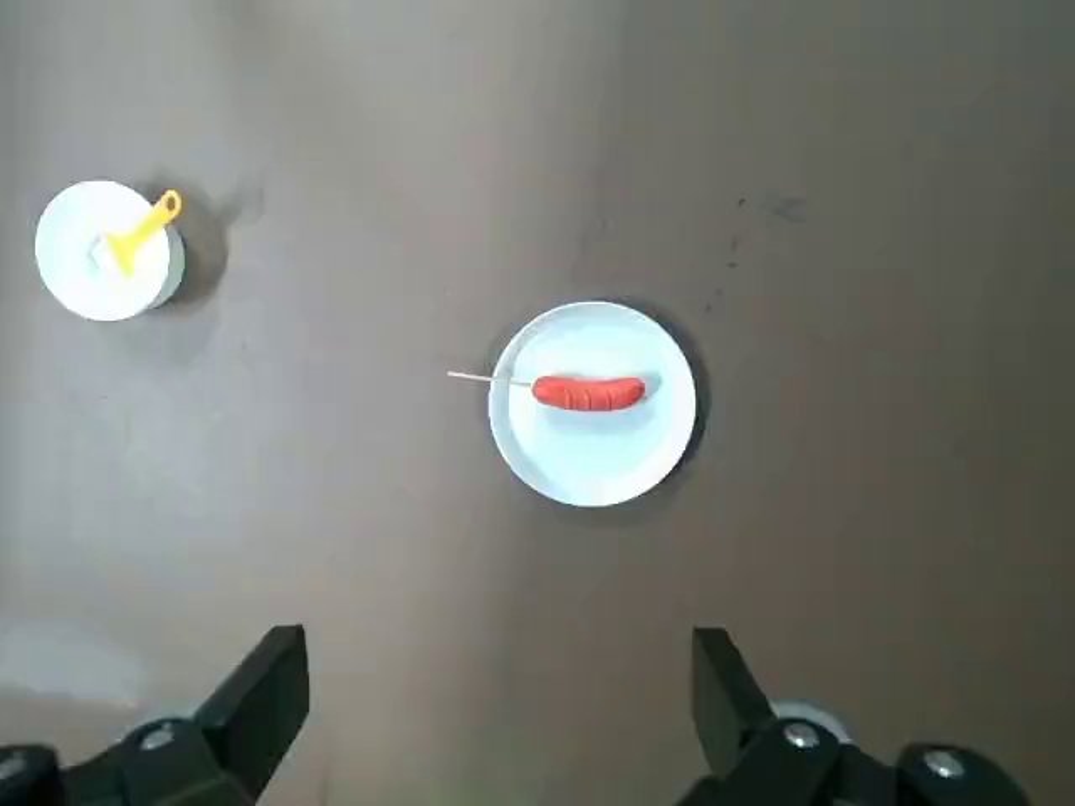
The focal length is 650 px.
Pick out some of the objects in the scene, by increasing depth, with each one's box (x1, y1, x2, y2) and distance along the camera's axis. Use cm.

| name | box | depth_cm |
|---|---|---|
| red sausage on stick | [447, 371, 645, 411] | 56.8 |
| yellow brush | [91, 190, 181, 277] | 58.7 |
| white plate | [489, 301, 695, 507] | 60.2 |

